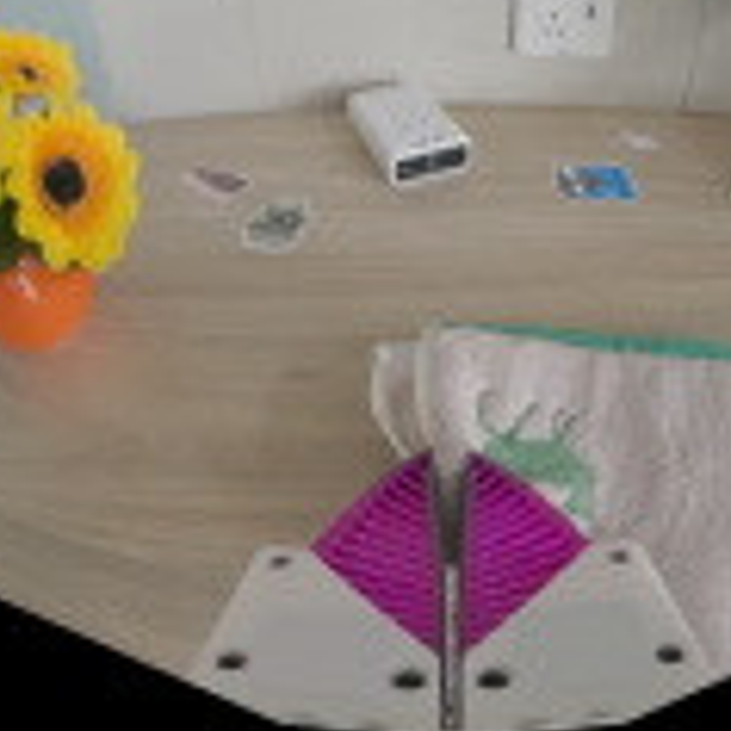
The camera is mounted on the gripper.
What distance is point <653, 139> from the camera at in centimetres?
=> 39.0 cm.
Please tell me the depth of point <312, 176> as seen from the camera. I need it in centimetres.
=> 39.6 cm.
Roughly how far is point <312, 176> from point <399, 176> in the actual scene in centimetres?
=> 6.9 cm.
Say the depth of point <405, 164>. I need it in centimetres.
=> 37.3 cm.
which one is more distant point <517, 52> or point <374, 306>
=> Point <517, 52>.
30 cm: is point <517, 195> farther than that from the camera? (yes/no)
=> Yes.
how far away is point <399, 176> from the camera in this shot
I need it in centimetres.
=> 37.5 cm.
